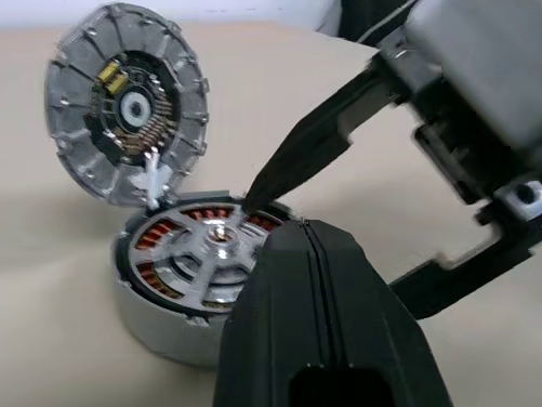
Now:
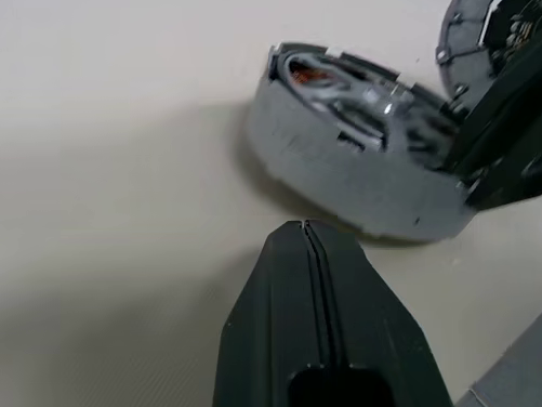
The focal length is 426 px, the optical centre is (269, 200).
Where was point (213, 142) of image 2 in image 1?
hidden
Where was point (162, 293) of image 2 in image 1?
out of view
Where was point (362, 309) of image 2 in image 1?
on the gripper
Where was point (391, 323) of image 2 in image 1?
on the gripper
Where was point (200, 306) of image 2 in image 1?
out of view
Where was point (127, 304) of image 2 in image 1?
out of view
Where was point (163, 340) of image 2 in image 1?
out of view
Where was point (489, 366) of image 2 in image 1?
out of view
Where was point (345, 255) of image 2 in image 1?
on the gripper
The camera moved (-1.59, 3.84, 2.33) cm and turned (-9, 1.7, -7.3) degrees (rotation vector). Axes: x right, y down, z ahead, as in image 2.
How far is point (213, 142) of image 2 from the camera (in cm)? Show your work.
In image 1: hidden, so can't triangulate
Depth ≈ 17.0 cm
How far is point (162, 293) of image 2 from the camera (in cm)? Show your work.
In image 1: out of view, so can't triangulate
Depth ≈ 11.1 cm
